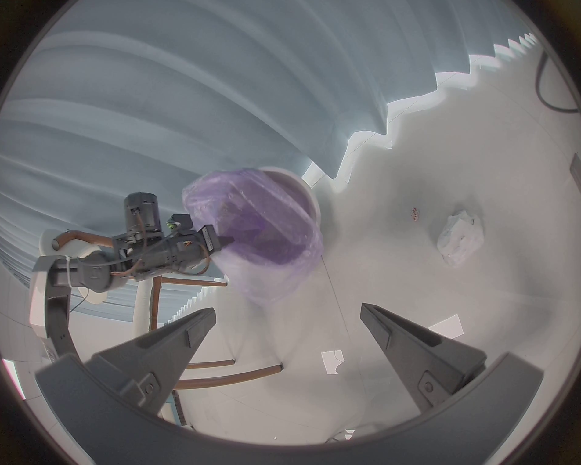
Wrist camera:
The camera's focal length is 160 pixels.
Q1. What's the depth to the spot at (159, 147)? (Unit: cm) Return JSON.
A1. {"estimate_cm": 27.1}

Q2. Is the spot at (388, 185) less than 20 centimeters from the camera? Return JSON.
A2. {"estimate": false}

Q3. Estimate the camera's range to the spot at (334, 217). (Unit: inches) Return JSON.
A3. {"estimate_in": 18.3}

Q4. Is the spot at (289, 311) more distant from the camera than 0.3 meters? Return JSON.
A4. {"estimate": true}

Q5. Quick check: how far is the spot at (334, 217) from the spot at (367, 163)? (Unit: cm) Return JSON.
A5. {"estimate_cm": 19.2}

